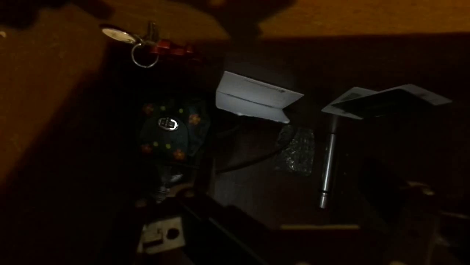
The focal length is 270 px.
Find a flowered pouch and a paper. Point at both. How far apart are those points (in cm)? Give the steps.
Flowered pouch: at (168, 129), depth ~ 34.3 cm
Paper: at (258, 91), depth ~ 31.5 cm
Gap across the image ~ 12.0 cm
Depth gap = 34.3 - 31.5 = 2.8 cm
Straight-line distance = sqrt(gap across the image**2 + depth gap**2) = sqrt(12.0**2 + 2.8**2) = 12.3 cm
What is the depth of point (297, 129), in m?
0.445
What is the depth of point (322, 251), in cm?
8.5
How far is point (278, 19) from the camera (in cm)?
17.9
